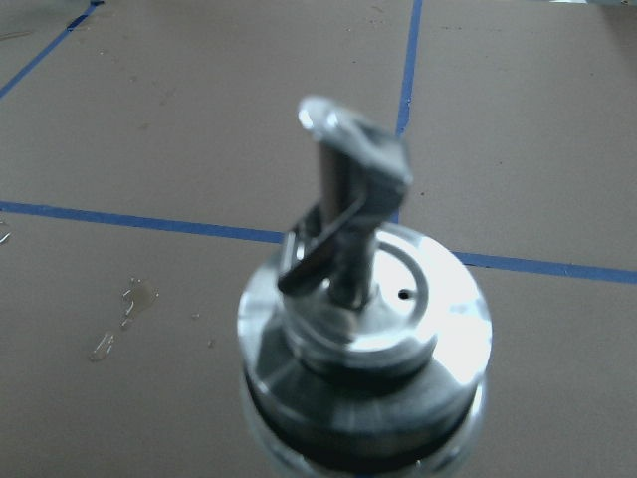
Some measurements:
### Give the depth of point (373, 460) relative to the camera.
121 millimeters

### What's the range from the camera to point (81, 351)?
271 millimeters

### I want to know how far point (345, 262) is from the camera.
108 millimeters

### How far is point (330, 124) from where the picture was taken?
85 millimeters

